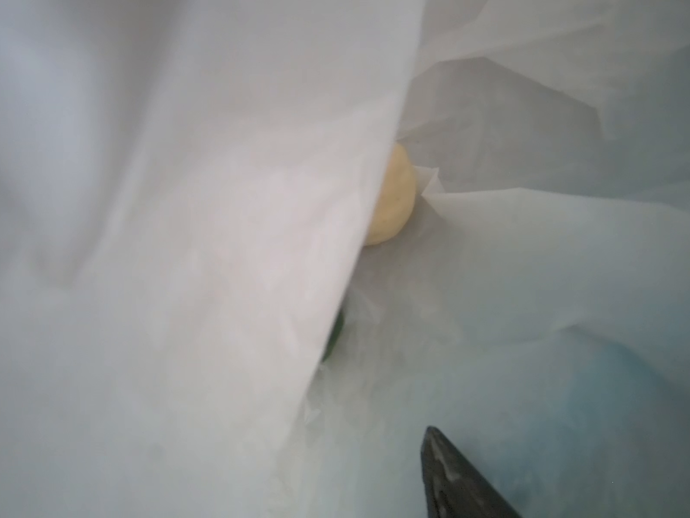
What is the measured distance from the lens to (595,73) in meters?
0.199

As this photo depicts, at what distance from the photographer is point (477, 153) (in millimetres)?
205

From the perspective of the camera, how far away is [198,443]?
155 millimetres

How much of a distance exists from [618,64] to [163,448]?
343 mm

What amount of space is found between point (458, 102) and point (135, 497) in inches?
12.20

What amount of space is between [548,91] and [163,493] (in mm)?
266

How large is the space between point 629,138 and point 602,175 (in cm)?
2.3

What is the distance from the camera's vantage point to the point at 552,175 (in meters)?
0.194

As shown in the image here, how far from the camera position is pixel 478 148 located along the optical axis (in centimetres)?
20.5

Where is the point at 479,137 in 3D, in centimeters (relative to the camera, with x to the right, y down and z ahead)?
(8.7, -7.4, 20.7)

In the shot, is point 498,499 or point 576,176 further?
point 576,176

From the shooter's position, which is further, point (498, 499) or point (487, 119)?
point (487, 119)

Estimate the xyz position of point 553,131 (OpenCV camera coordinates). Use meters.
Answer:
(0.125, -0.073, 0.199)

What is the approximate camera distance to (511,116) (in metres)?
0.205

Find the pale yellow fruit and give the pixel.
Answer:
(392,197)

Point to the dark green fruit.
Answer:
[334,336]

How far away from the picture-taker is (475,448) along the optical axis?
135 mm

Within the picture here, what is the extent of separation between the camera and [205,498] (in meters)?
0.146
